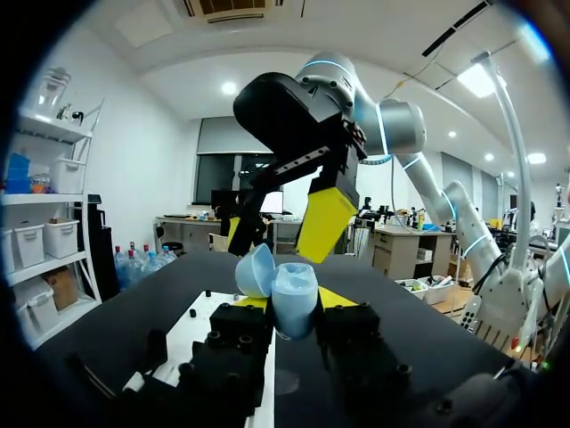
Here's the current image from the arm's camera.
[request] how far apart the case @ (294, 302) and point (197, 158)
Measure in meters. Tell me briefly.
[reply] approx 3.45m
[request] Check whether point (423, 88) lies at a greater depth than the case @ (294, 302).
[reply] yes
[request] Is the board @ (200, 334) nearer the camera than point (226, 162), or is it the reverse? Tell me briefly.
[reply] The board @ (200, 334).
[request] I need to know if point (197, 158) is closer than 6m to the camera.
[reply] yes
